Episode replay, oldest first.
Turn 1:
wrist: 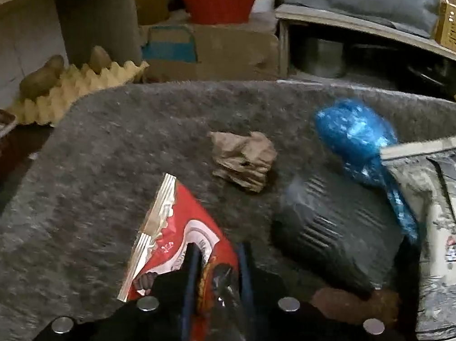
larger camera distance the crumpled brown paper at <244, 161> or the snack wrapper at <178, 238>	The crumpled brown paper.
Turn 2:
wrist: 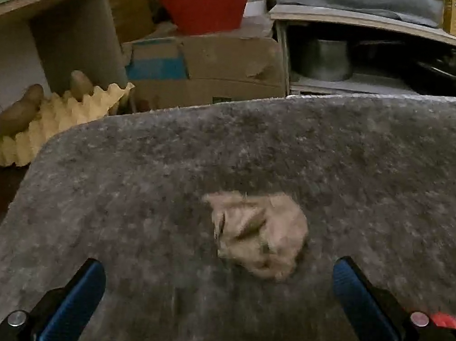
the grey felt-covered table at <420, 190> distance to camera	0.17 meters.
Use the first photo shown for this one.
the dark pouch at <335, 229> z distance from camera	0.14 meters.
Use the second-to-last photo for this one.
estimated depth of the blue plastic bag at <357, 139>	0.16 meters.
